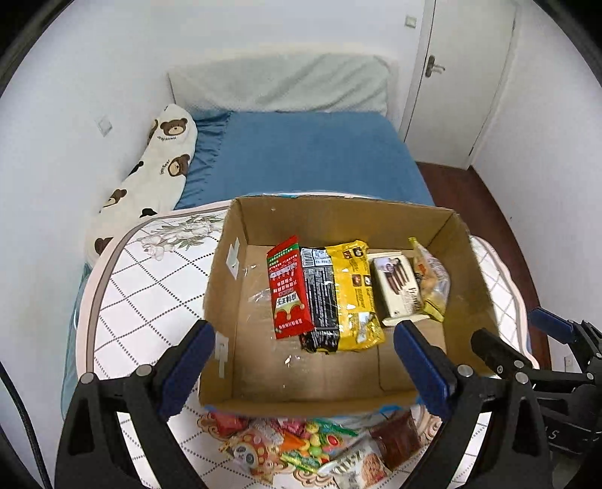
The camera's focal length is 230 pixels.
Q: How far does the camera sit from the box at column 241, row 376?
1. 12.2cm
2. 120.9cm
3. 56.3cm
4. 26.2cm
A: 4
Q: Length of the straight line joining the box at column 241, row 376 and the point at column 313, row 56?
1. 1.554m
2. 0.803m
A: 1
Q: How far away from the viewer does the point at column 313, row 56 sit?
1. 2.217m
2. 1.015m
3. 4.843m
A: 2
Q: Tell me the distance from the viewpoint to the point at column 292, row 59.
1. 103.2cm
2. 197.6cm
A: 1
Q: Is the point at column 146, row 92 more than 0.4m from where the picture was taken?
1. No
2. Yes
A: 2
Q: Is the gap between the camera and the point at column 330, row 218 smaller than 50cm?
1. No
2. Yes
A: 2
